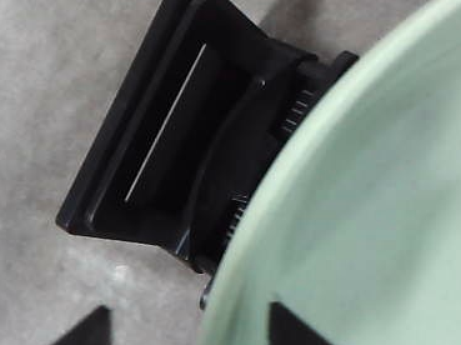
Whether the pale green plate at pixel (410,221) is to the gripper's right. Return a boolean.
true

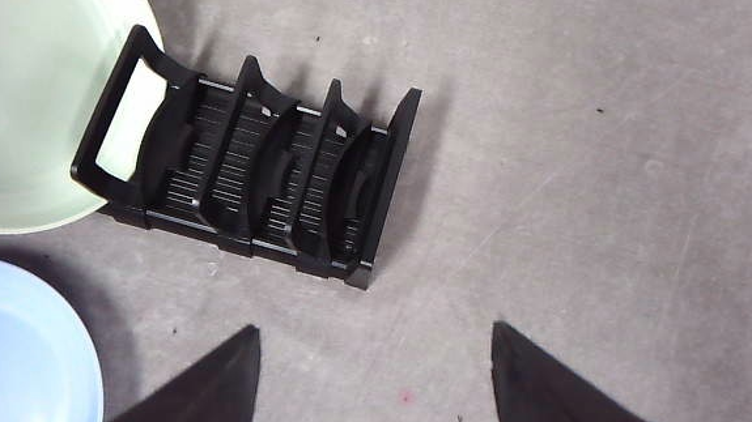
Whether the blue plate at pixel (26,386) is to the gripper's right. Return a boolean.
false

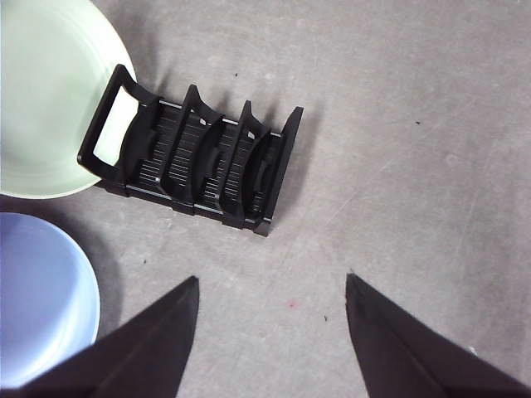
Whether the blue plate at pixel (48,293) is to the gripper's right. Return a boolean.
false

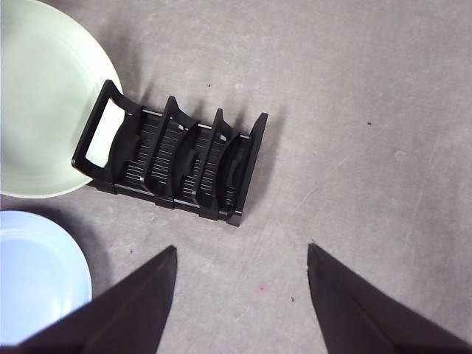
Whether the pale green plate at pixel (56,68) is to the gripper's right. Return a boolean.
false

